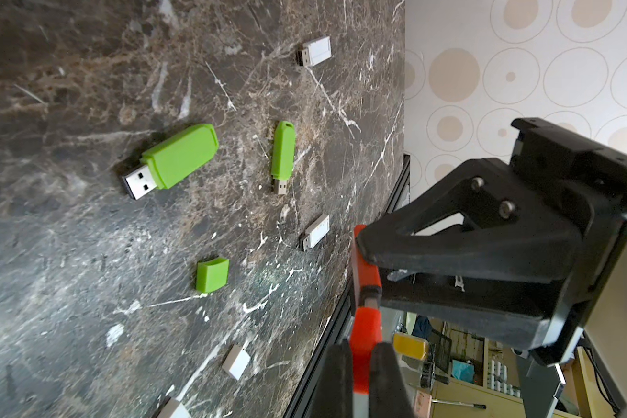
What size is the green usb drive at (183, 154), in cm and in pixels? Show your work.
True size ≈ 5.2 cm
Edge pixels: (126, 185), (217, 137)
Apparent size = √((217 − 126)² + (185 − 137)²) = 103 px
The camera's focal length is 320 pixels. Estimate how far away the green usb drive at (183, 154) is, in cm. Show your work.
Depth = focal length × true size ÷ apparent size = 320 × 5.2 ÷ 103 = 16.2 cm
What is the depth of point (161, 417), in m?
0.18
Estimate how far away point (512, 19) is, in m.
0.60
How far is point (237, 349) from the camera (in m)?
0.23
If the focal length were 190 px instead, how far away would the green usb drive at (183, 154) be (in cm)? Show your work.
Depth = focal length × true size ÷ apparent size = 190 × 5.2 ÷ 103 = 9.6 cm
